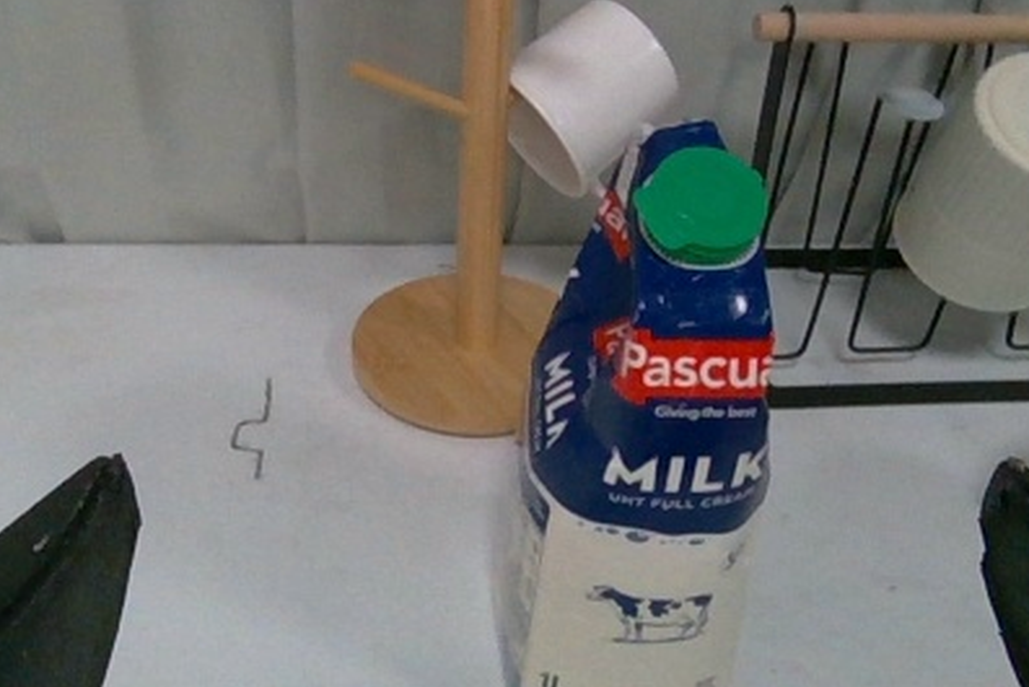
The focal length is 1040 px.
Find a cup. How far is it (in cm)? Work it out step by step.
Location: (592, 79)
Opposite edges: (521, 155), (646, 27)
Span in pixels = sqrt((646 - 521)**2 + (155 - 27)**2) = 179 px
True span ~ 8.5 cm
Depth = focal length * true span / span in pixels = 1040 * 8.5 / 179 = 49.4 cm
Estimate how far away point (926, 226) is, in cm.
47.6
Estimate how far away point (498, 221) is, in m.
0.49
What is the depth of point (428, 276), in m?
0.60
